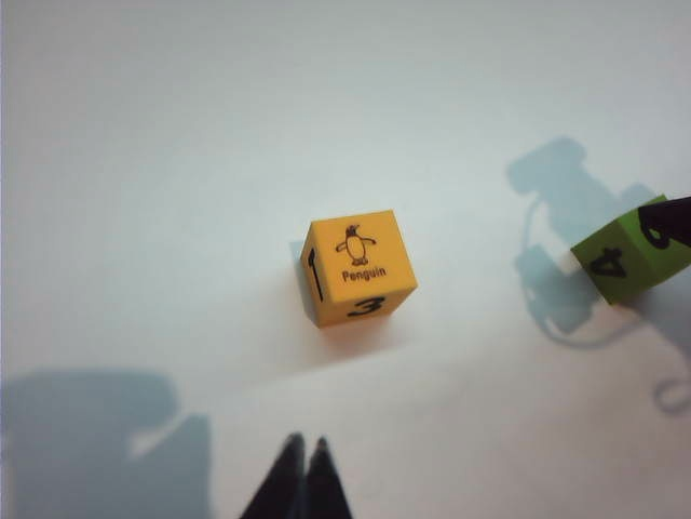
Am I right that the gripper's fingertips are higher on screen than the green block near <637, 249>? no
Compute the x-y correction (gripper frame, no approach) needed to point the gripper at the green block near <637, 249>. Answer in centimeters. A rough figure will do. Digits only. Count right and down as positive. 19, 7
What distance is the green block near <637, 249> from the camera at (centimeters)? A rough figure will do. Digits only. 33
